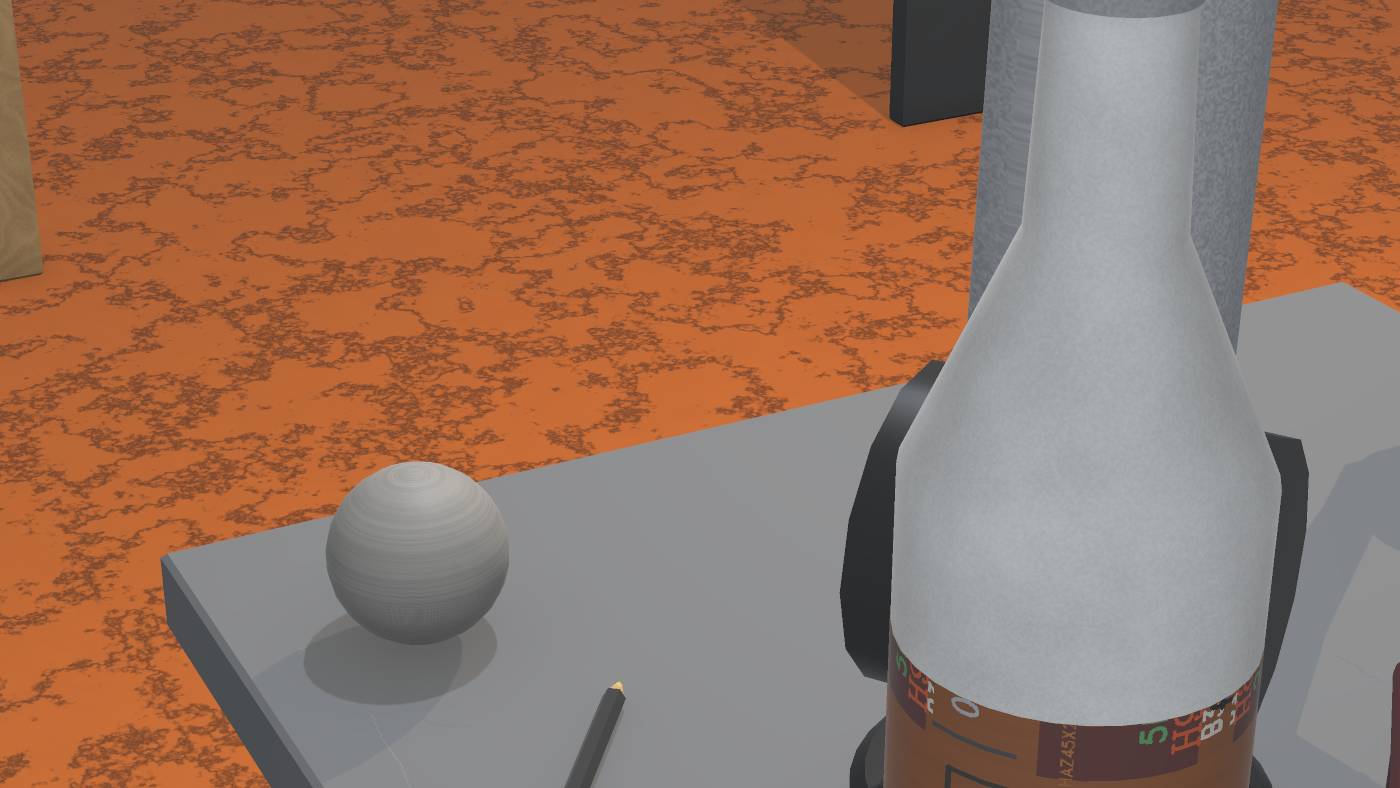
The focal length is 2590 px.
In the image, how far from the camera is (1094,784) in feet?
1.65

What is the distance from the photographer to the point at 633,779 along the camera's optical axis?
743 mm

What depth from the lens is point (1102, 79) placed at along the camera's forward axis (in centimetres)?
46.6

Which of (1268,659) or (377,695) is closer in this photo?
(1268,659)

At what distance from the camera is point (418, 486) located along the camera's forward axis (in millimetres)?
785

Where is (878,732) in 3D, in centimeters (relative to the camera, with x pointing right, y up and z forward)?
(4.8, -9.2, 70.2)

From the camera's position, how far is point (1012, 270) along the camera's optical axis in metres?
0.49

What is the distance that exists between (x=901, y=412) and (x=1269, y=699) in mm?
203

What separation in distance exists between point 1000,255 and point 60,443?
2087mm

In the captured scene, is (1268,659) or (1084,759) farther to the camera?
(1268,659)

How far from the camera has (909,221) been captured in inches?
121.88

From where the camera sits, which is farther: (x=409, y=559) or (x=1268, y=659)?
(x=409, y=559)

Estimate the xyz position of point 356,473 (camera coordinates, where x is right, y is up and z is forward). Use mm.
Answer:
(-333, -77, 2512)

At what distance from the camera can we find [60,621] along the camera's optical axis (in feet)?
7.42

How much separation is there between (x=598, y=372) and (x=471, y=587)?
6.347ft

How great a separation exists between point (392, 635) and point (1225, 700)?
1.136 feet

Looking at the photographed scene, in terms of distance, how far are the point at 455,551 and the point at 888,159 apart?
254.6cm

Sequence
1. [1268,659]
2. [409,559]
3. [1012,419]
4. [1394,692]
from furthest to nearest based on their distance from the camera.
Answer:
[409,559] → [1268,659] → [1394,692] → [1012,419]

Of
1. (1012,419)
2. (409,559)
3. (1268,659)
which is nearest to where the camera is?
(1012,419)

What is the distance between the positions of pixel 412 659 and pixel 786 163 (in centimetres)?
250.4

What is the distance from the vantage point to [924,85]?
3374 mm

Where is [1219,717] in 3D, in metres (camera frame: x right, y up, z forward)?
(0.102, -0.063, 0.507)

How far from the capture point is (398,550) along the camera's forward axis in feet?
2.55
